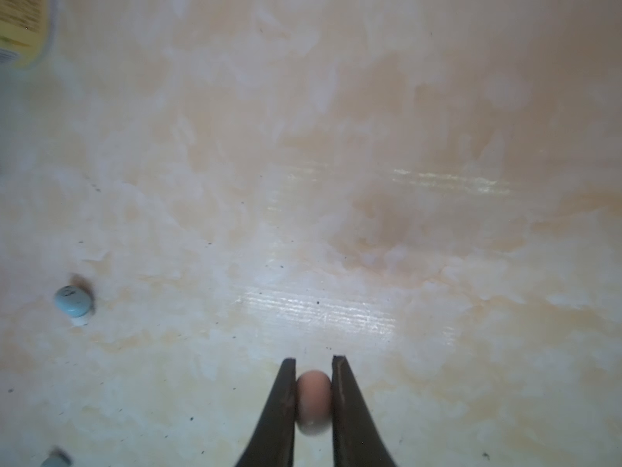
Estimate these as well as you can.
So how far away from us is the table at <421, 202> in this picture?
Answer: 122 mm
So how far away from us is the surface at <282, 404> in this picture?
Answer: 74 mm
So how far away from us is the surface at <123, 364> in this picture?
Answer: 190 mm
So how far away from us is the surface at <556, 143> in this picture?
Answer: 106 mm
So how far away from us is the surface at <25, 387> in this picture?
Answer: 219 mm
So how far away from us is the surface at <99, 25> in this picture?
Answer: 130 mm
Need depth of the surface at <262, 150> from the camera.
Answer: 131 mm
